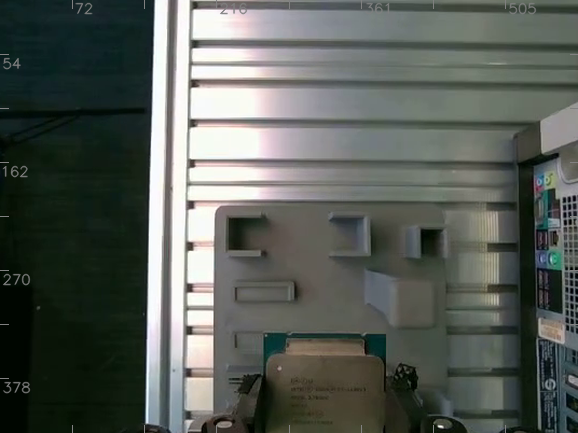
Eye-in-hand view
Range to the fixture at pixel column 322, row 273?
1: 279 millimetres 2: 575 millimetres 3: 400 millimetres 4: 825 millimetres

3: 400 millimetres

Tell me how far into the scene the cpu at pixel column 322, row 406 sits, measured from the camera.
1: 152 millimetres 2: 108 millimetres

1: 152 millimetres

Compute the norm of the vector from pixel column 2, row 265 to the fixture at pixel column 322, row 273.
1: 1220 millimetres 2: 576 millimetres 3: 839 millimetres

1: 1220 millimetres

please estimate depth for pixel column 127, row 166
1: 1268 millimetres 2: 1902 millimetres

1: 1268 millimetres

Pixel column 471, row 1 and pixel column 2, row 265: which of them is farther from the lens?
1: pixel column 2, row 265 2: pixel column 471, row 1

1: pixel column 2, row 265

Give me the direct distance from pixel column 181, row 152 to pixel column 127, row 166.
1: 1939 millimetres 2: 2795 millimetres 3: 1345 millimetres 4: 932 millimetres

4: 932 millimetres

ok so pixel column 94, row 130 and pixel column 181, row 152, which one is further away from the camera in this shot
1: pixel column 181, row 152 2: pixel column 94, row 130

2: pixel column 94, row 130

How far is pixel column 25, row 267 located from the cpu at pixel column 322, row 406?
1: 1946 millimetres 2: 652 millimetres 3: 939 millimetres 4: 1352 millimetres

4: 1352 millimetres

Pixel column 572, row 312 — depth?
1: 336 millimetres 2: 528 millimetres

1: 336 millimetres

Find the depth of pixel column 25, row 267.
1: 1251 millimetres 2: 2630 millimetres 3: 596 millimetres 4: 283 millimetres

1: 1251 millimetres

